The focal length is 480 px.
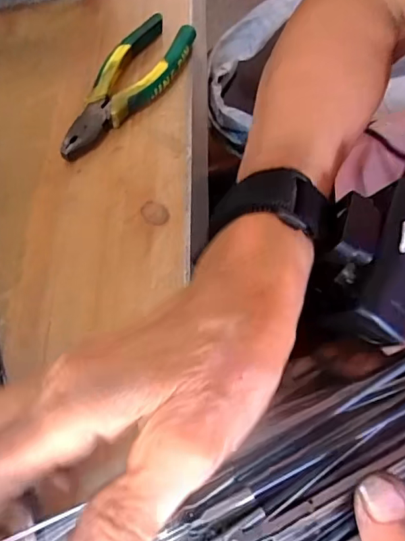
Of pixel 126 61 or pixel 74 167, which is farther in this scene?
pixel 126 61

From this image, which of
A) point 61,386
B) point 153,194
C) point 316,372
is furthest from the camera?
point 153,194

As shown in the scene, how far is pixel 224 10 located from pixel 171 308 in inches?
52.95

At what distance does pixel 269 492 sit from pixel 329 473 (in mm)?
26

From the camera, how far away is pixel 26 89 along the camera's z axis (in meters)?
0.37

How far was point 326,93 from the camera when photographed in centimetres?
23.4

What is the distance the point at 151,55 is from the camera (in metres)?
0.41

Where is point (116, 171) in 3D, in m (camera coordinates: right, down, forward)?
(-0.063, -0.073, 0.342)

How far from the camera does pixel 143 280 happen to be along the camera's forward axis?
309 millimetres

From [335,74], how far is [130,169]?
0.16m

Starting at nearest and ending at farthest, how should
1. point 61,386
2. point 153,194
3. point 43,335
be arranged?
point 61,386 → point 43,335 → point 153,194

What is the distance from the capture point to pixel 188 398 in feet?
0.52

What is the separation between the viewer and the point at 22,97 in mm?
367

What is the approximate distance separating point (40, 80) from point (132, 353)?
0.30 meters

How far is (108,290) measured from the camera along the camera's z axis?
1.006ft

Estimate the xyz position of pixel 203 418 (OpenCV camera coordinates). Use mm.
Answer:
(-1, 46, 158)

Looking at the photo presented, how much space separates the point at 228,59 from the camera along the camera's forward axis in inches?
25.15

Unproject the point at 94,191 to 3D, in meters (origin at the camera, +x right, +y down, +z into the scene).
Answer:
(-0.078, -0.057, 0.335)

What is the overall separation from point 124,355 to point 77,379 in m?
0.02

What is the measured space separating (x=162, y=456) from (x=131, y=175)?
0.23m

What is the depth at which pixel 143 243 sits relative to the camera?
1.051ft

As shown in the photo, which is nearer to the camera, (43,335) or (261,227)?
(261,227)

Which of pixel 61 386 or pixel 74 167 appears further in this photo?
pixel 74 167
